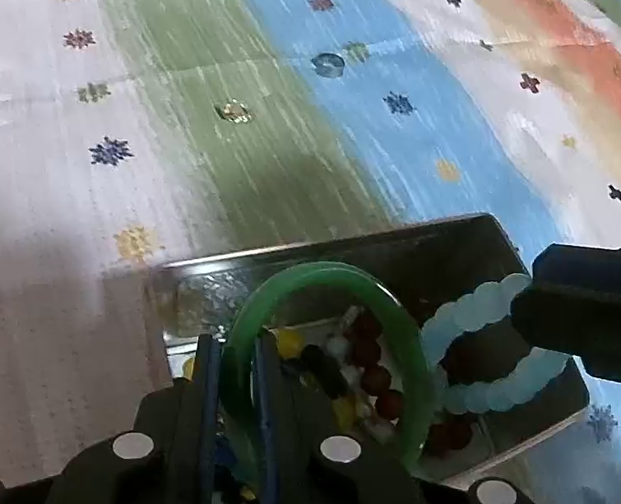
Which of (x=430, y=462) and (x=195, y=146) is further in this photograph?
(x=195, y=146)

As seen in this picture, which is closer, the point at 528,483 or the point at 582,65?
the point at 528,483

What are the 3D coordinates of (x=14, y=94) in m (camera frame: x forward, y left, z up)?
(0.256, 0.177, 0.096)

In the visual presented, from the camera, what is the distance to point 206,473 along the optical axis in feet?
0.246

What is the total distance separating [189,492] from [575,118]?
0.417m

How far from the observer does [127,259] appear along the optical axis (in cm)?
22.0

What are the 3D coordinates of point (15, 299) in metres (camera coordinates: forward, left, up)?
(0.194, 0.128, -0.022)

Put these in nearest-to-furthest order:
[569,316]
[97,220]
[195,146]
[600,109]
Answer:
[569,316]
[97,220]
[195,146]
[600,109]

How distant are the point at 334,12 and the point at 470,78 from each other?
117 millimetres

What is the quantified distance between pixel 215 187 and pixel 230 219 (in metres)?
0.021

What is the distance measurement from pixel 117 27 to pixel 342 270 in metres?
0.275

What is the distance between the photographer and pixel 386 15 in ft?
1.243

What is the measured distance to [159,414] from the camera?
3.55 inches

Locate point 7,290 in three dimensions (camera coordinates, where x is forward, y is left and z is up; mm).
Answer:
(195, 133, -19)

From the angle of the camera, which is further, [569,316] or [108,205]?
[108,205]

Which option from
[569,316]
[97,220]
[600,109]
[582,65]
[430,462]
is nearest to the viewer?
[569,316]

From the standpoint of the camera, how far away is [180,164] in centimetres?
25.7

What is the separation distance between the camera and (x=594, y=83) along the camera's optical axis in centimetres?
42.3

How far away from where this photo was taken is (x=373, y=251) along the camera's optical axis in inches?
7.44

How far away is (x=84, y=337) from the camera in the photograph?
19.6 cm

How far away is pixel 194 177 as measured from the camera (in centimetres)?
25.5

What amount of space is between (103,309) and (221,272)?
2.94 inches

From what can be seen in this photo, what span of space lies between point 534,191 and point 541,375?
20.7 centimetres
